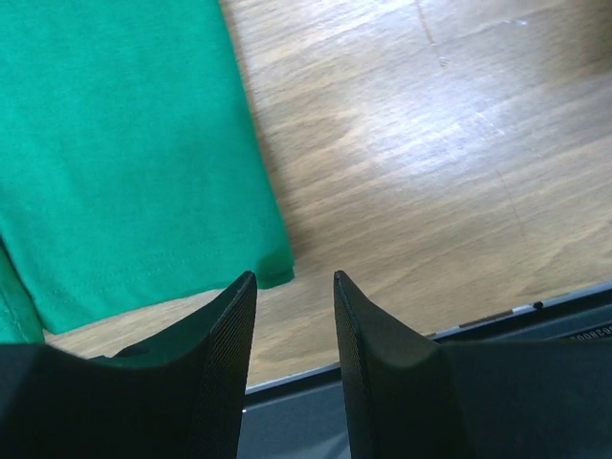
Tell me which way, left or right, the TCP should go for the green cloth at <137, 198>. Hmm, left.
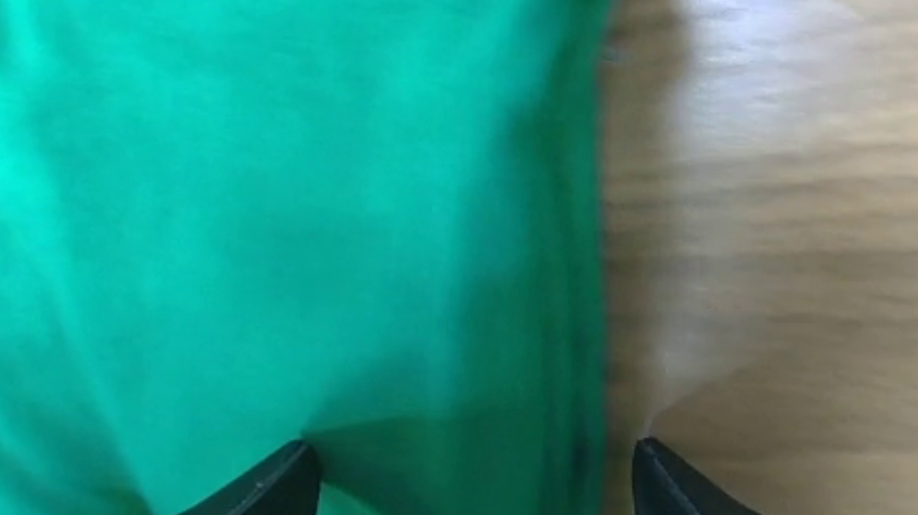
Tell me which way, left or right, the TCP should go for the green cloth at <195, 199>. Hmm, left.
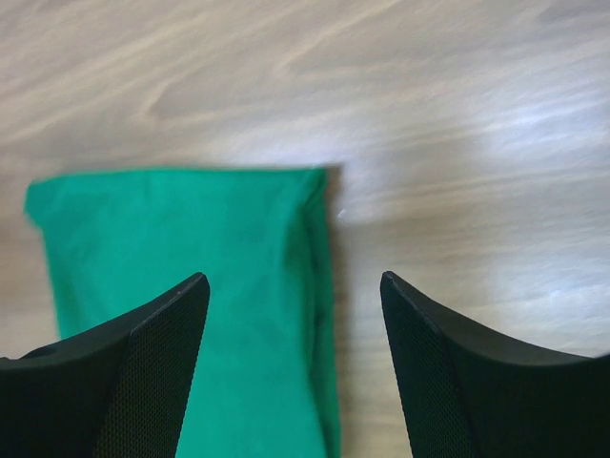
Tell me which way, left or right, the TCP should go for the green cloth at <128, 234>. Hmm, left.
